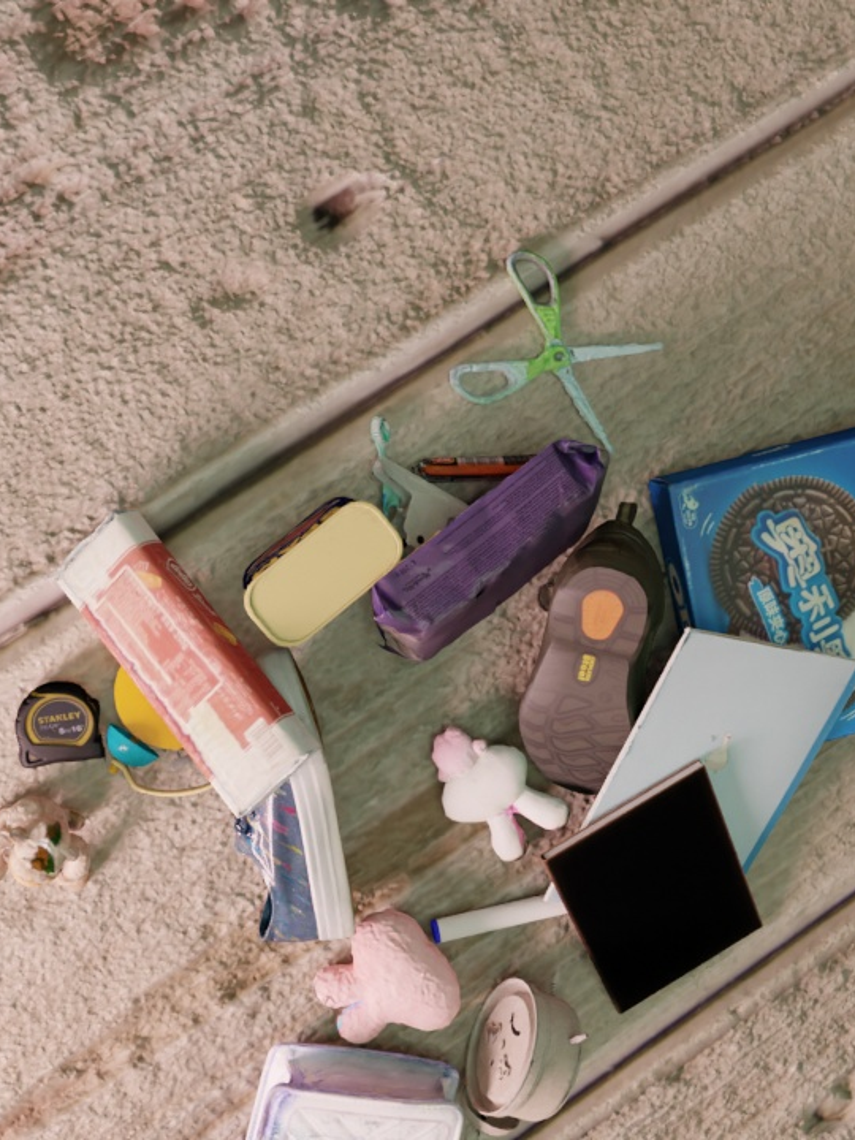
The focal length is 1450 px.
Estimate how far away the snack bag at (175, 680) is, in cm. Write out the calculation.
Opposite edges: (84, 538), (280, 783)
Real span ≈ 22.0 cm
Span in the image = √((280 − 84)² + (783 − 538)²) = 314 px
Depth = focal length × real span / span in the image = 1450 × 22.0 / 314 = 101.6 cm
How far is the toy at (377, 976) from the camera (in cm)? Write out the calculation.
Opposite edges: (312, 982), (459, 982)
Real span ≈ 11.4 cm
Span in the image = 459 − 312 = 147 px
Depth = focal length × real span / span in the image = 1450 × 11.4 / 147 = 112.4 cm
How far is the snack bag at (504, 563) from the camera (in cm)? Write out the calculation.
Opposite edges: (382, 636), (606, 459)
Real span ≈ 20.8 cm
Span in the image = √((606 − 382)² + (636 − 459)²) = 285 px
Depth = focal length × real span / span in the image = 1450 × 20.8 / 285 = 105.8 cm
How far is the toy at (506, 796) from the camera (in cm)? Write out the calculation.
Opposite edges: (432, 741), (524, 852)
Real span ≈ 11.2 cm
Span in the image = √((524 − 432)² + (852 − 741)²) = 144 px
Depth = focal length × real span / span in the image = 1450 × 11.2 / 144 = 112.8 cm
